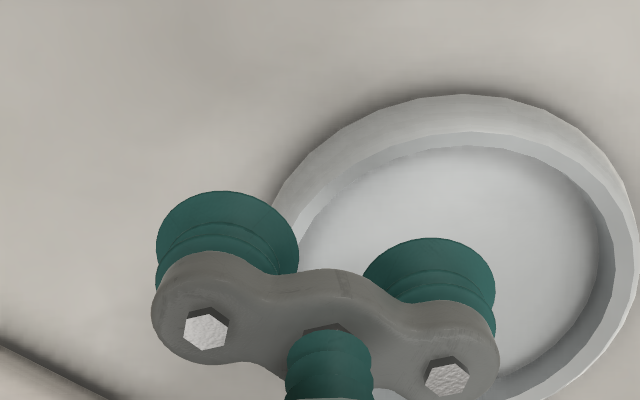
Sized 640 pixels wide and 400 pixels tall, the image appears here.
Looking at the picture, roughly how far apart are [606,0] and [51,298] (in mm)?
217

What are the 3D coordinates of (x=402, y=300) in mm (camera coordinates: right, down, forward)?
(17, 21, 118)

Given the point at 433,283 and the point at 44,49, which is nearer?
the point at 433,283

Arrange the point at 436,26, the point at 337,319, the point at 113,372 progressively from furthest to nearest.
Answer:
the point at 113,372 > the point at 436,26 > the point at 337,319

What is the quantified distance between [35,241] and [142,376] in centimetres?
7.2

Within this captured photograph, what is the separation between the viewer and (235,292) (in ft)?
0.34

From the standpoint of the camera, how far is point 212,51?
17.3 cm

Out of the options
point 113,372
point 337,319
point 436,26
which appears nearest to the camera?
point 337,319

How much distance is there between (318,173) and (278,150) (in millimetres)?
22

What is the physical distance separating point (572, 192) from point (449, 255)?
0.264 ft

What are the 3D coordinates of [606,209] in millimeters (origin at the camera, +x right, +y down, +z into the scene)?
(89, 3, 176)

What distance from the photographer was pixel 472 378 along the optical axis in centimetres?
11.3

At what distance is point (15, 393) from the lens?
0.709 ft

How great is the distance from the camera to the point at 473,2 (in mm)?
166

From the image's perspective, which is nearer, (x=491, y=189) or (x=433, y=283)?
(x=433, y=283)

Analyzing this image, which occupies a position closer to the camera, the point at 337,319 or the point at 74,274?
the point at 337,319

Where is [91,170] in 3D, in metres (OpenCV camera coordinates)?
(-0.078, -0.010, 0.192)

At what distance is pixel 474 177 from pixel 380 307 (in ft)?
0.29

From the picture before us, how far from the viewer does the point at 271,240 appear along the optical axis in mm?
124

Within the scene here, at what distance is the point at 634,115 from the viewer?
181 mm

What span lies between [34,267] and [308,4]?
0.457 ft

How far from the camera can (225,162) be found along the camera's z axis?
0.624 feet

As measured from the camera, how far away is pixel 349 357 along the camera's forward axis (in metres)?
0.10
